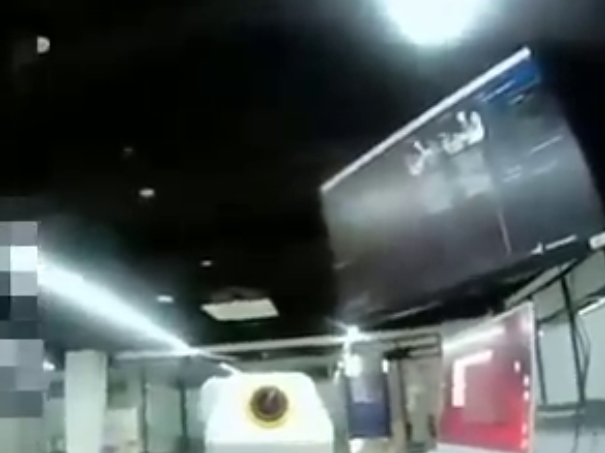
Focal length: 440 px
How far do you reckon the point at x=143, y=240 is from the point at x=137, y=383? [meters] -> 1.98
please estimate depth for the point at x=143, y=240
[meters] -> 3.70
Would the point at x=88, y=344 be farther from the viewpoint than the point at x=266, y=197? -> yes
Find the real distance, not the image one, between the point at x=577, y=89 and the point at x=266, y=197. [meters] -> 2.32
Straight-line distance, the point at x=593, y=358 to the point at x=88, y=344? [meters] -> 5.70
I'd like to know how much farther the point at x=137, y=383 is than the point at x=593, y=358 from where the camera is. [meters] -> 0.78
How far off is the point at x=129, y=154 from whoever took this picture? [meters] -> 2.77
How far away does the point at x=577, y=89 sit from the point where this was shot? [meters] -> 2.22
